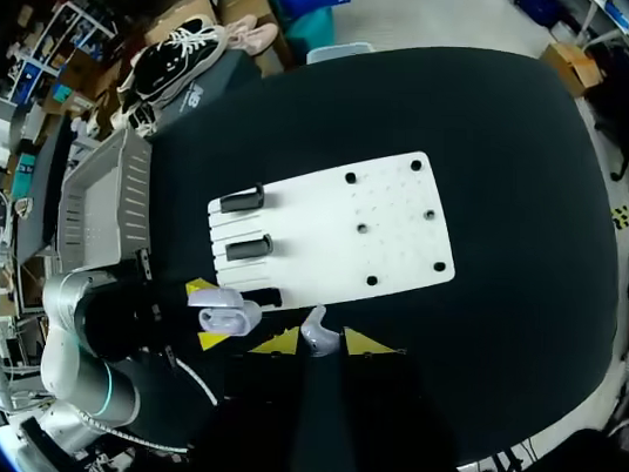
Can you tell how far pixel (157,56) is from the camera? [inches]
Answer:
about 17.4 in
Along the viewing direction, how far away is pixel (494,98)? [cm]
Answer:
about 25.6 cm
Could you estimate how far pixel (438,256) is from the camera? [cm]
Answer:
about 25.9 cm
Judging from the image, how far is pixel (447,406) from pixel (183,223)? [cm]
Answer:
about 47.5 cm
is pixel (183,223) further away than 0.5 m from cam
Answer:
no
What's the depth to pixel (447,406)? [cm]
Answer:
about 24.6 cm
